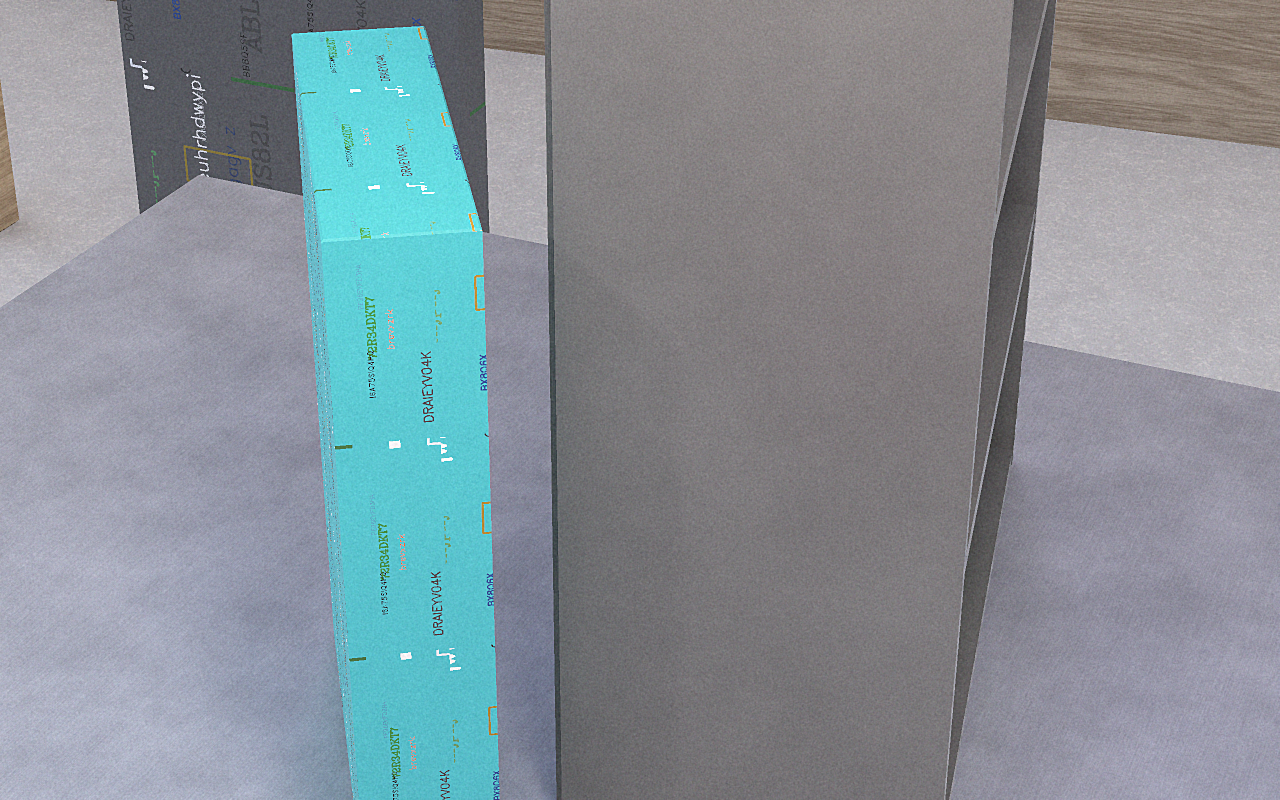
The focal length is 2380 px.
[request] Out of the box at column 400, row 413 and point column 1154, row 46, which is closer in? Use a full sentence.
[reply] In this photo, of the box at column 400, row 413 and point column 1154, row 46, the one closer to the camera is the box at column 400, row 413.
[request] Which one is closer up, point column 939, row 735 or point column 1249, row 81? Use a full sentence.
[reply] Between point column 1249, row 81 and point column 939, row 735, the nearer to the camera turns out to be point column 939, row 735.
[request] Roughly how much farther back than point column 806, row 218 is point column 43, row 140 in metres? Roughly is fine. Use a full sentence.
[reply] Depth-wise, point column 43, row 140 exceeds point column 806, row 218 by 3.0 metres.
